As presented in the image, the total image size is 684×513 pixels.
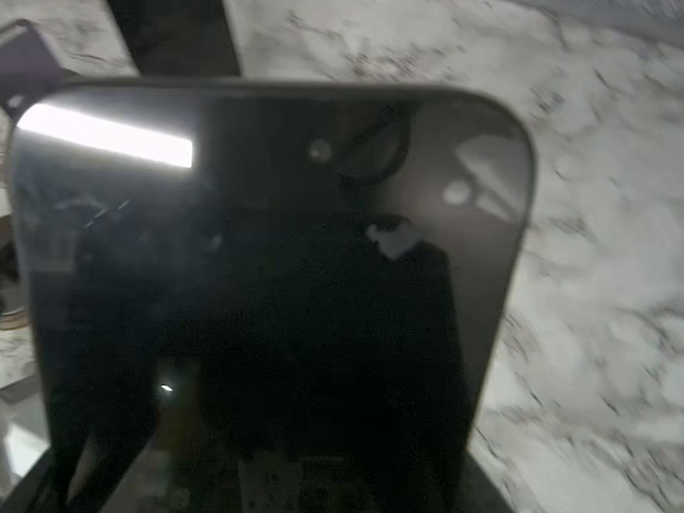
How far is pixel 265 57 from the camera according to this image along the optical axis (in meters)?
0.410

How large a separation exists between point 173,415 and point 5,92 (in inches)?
13.76

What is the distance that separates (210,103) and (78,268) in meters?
0.031

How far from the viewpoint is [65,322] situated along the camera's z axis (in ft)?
0.211

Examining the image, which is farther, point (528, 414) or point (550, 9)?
point (550, 9)

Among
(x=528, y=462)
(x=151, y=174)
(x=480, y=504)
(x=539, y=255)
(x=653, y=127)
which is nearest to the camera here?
(x=151, y=174)

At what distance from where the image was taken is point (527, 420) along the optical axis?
0.402m

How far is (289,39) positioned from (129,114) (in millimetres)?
402

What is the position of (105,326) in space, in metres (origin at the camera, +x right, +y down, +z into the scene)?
(-0.037, 0.010, 0.066)

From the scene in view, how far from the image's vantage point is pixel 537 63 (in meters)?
0.451

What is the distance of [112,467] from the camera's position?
75 millimetres

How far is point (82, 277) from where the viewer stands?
6.2 cm

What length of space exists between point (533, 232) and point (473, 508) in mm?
373

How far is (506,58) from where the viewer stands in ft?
1.467

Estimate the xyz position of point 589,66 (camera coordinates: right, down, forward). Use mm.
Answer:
(209, -160, 458)

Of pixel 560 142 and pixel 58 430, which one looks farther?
pixel 560 142

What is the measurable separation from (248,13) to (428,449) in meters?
0.429

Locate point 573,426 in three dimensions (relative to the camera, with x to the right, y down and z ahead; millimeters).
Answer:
(162, 115, 407)

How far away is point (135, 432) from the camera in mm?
73

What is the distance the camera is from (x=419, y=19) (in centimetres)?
44.0

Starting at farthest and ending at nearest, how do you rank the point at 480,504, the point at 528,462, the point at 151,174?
the point at 528,462 > the point at 480,504 > the point at 151,174

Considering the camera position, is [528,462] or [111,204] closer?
[111,204]
